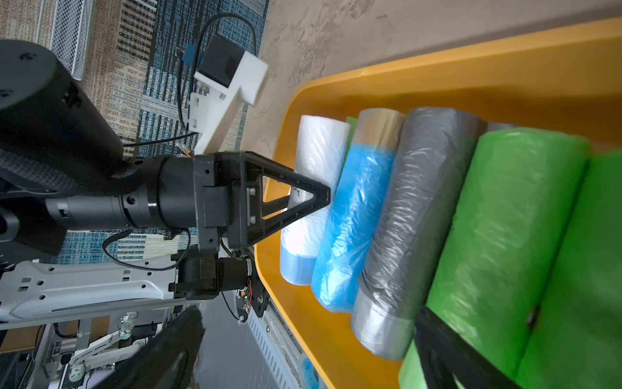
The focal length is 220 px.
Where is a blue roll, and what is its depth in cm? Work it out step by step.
Pixel: (366, 174)
Endpoints: (327, 309), (385, 109)
Apparent span = √((385 - 327)² + (309 - 109)²) = 208 px
Physical span ≈ 15.3 cm
Depth = focal length × physical span / apparent span = 220 × 15.3 / 208 = 16.2 cm
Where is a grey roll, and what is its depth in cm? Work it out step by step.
Pixel: (441, 133)
Endpoints: (367, 348), (451, 108)
Apparent span = √((451 - 367)² + (348 - 108)²) = 254 px
Physical span ≈ 14.8 cm
Depth = focal length × physical span / apparent span = 220 × 14.8 / 254 = 12.8 cm
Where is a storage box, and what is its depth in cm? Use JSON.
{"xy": [541, 80], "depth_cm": 12.4}
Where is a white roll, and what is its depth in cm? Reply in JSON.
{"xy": [322, 133], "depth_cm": 18.8}
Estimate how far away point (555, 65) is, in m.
0.11
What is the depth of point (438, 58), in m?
0.14
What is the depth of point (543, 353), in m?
0.09
